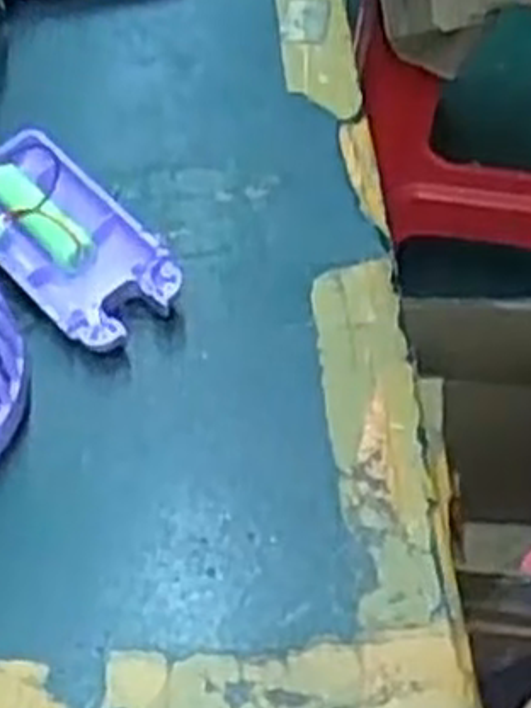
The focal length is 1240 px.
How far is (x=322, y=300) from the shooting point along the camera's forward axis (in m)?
0.425

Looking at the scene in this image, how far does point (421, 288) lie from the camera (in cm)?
130.4

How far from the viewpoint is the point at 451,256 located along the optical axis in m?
1.283

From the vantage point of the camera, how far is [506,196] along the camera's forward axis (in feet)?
4.013

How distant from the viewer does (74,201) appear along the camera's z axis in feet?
1.432

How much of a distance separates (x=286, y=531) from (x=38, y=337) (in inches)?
4.45

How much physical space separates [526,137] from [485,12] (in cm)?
59.5

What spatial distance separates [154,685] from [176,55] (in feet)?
0.843

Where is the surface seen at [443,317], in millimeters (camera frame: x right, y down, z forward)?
(135, -28, 945)

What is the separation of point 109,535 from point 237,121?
175mm

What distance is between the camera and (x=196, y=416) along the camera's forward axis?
401 millimetres

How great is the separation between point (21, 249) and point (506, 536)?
831 mm

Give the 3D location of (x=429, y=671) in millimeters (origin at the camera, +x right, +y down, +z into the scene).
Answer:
(46, 90, 352)

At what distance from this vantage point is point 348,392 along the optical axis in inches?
16.00

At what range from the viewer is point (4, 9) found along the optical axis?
1.651 feet

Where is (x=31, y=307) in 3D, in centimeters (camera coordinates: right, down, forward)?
(-8.1, -1.6, 42.4)

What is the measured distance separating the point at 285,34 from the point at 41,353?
18.0 cm

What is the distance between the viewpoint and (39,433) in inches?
15.73
